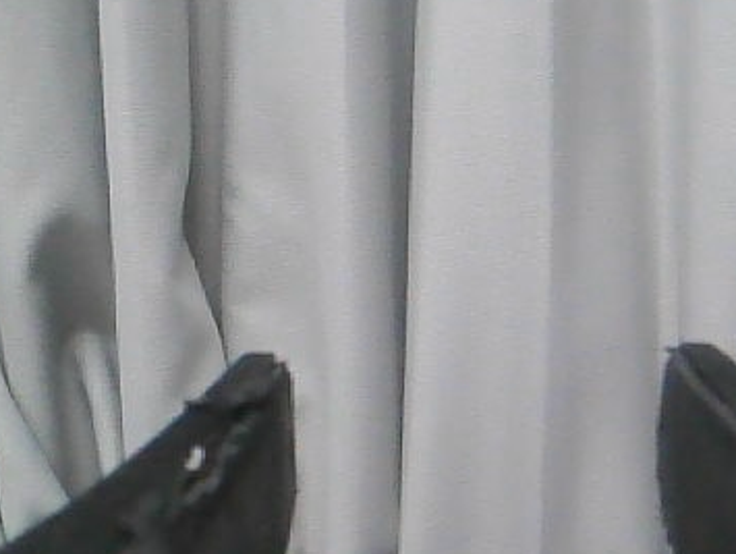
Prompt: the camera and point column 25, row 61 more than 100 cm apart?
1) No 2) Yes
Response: 1

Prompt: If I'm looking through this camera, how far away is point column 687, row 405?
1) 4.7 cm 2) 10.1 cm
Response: 2

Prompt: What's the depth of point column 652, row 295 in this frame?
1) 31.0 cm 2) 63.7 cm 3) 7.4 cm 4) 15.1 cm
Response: 2

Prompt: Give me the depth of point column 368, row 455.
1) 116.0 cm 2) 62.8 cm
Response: 2

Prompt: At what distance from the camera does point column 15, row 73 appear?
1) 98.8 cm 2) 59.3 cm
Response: 2

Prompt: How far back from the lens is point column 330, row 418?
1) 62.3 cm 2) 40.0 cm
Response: 1

